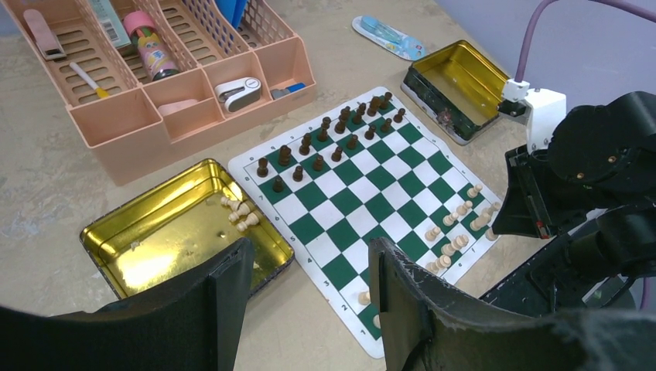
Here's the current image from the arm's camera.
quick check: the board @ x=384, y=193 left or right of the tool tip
right
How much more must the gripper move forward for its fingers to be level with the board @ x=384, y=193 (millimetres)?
around 256 millimetres
